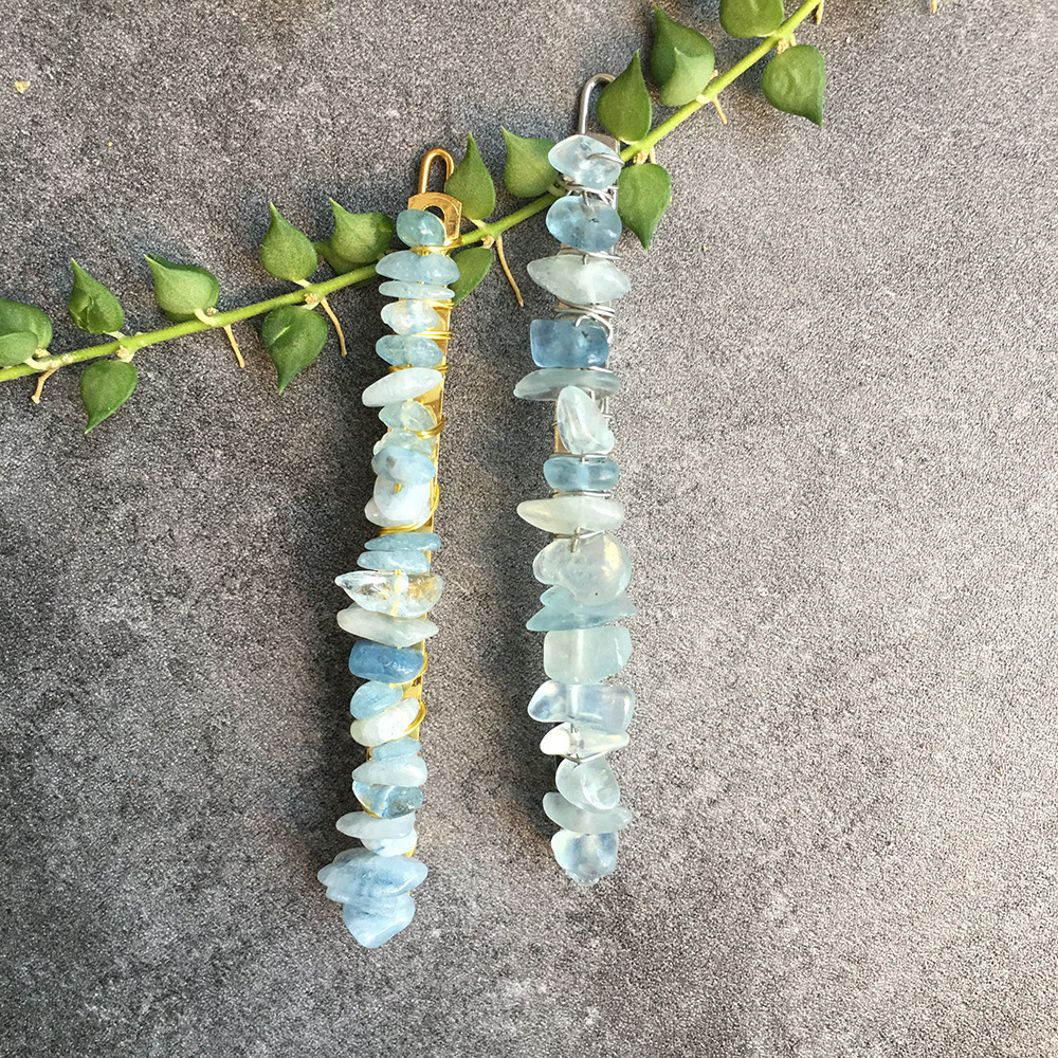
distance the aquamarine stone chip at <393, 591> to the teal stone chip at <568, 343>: 2.7 cm
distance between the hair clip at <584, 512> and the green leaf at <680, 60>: 4.1 cm
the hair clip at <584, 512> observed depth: 12.2 cm
